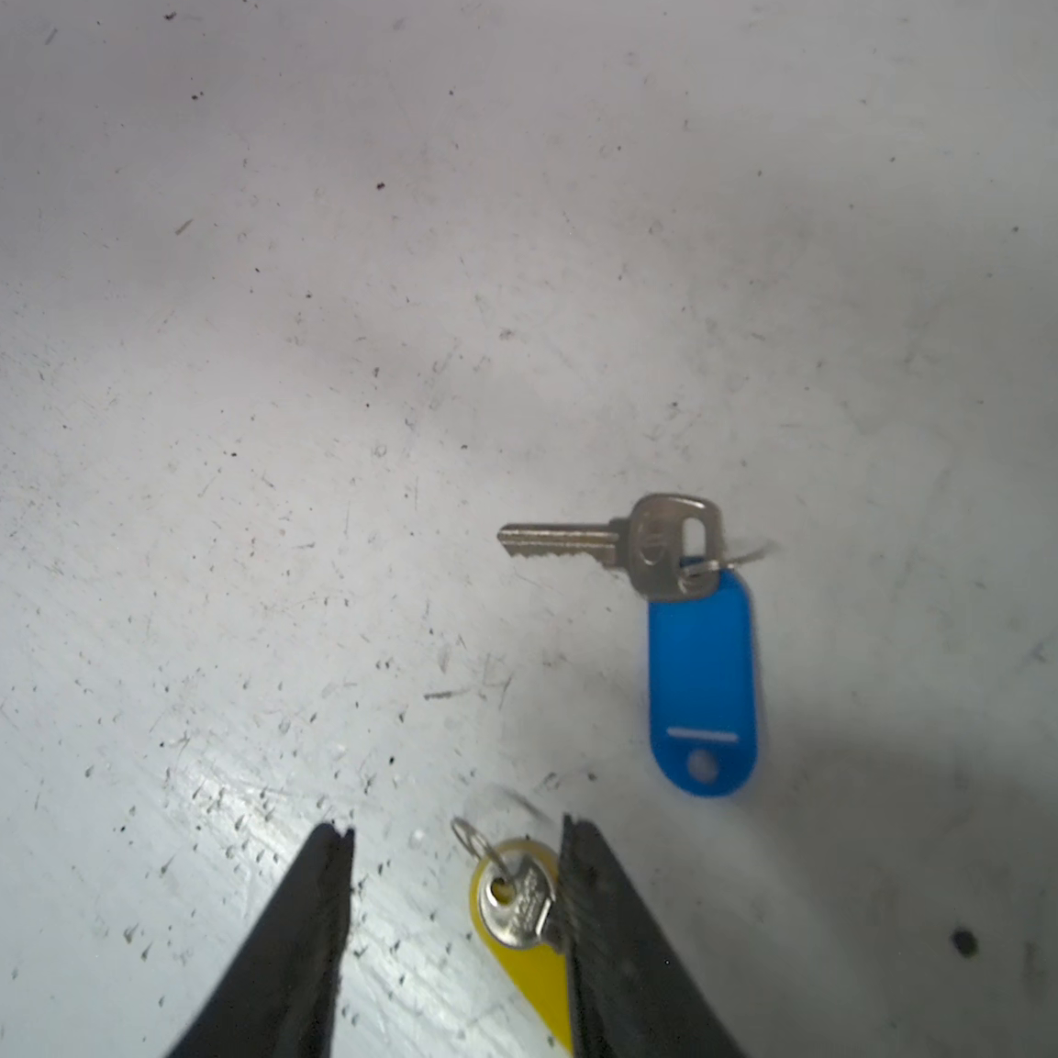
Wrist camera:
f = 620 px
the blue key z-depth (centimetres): 14
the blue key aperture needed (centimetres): 2
